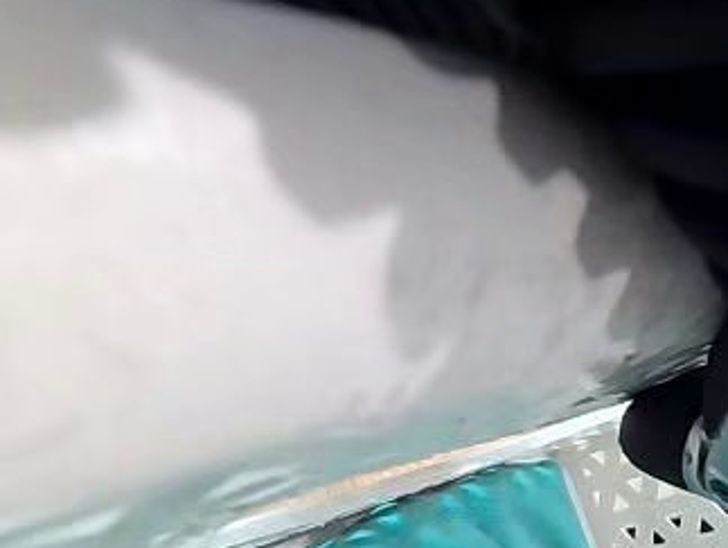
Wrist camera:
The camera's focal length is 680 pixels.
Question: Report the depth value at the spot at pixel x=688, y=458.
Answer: 8.9 cm

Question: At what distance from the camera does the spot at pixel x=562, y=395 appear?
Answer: 7.8 cm

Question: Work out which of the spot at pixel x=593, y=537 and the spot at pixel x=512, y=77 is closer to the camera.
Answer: The spot at pixel x=512, y=77

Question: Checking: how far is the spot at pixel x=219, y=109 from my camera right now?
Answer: 5.2 cm

